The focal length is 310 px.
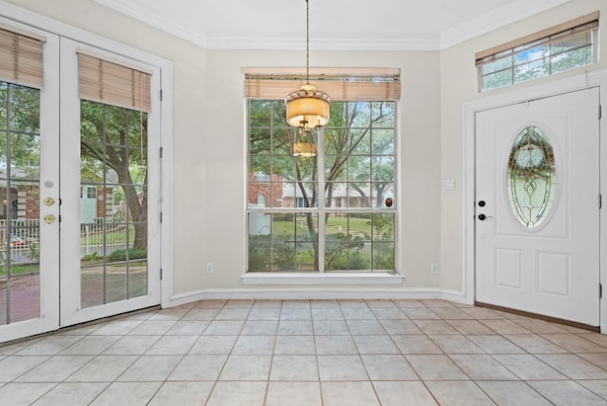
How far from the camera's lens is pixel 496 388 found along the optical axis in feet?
6.02

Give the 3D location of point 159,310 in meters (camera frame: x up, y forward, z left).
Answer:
(-1.13, 3.21, 1.52)

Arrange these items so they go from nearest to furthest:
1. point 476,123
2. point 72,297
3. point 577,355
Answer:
1. point 577,355
2. point 72,297
3. point 476,123

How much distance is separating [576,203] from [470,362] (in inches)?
72.6

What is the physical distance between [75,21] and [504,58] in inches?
166

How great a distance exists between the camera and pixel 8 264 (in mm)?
2411

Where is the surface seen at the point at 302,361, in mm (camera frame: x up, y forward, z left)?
(-1116, 2154, 7)

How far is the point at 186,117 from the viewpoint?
346 centimetres

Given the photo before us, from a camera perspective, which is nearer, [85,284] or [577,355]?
[577,355]

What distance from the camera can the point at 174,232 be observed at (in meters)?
3.36

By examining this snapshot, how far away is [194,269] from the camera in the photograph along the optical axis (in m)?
3.53

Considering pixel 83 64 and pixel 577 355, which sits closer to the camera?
pixel 577 355

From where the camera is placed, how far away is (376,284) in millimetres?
3636

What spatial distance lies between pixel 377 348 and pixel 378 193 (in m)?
1.90

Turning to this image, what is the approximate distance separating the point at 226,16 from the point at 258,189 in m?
1.89

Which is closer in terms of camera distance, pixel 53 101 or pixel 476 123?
pixel 53 101

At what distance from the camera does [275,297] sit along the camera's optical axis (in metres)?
3.62

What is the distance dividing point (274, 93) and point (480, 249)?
115 inches

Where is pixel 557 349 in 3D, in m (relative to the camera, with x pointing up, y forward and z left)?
(-1.13, 2.36, -1.96)

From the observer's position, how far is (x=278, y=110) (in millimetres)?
3727

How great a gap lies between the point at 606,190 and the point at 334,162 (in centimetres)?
253

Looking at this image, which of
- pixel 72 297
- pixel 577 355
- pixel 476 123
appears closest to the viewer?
pixel 577 355

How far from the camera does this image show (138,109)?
3116 millimetres
